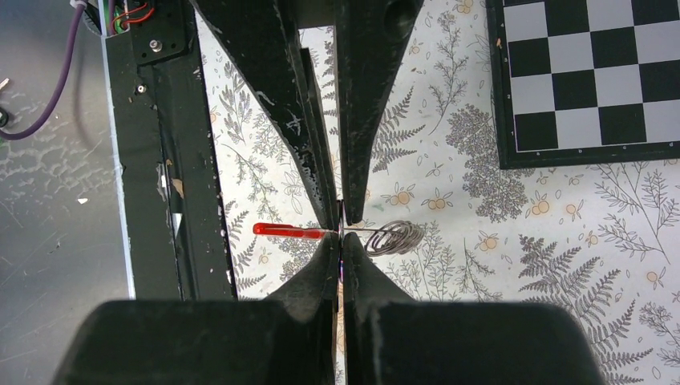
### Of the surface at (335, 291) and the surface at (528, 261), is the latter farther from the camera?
yes

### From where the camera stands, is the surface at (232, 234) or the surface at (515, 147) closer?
surface at (515, 147)

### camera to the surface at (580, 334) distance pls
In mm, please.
32

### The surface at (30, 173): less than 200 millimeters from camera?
no

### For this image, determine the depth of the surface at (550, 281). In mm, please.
323

